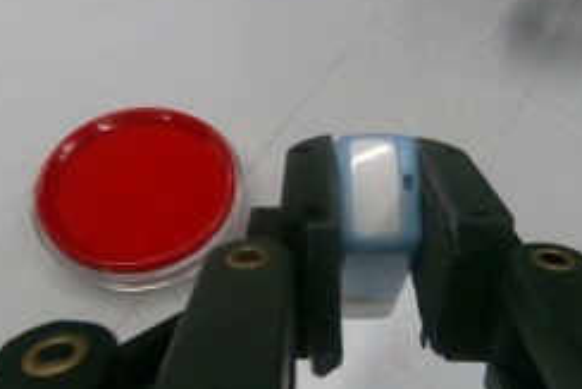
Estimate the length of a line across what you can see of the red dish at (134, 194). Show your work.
Actual size ≈ 7.4 cm
Edges: (74, 261), (209, 126)
Size in pixels = √((209 − 74)² + (261 − 126)²) = 191 px
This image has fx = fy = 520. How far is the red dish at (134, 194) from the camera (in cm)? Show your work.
Depth = focal length × actual size / size in pixels = 520 × 7.4 / 191 = 20.1 cm
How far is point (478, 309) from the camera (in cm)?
9.1
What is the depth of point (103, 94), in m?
0.238
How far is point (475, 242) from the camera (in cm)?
8.5
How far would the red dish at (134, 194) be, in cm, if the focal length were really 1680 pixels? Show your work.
Depth = focal length × actual size / size in pixels = 1680 × 7.4 / 191 = 65.1 cm
